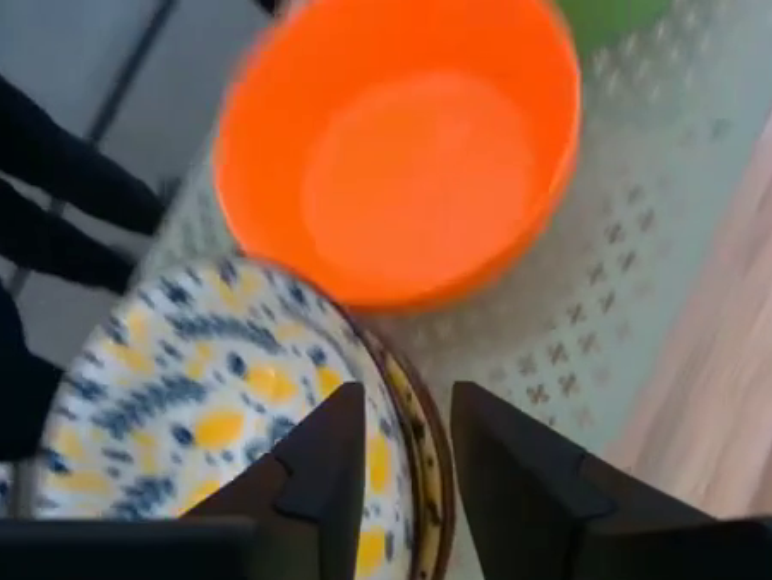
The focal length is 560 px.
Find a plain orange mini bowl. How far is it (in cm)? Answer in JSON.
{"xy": [397, 139], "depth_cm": 21.0}
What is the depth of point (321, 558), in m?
0.060
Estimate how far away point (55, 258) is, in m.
1.170
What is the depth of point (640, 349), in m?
0.186
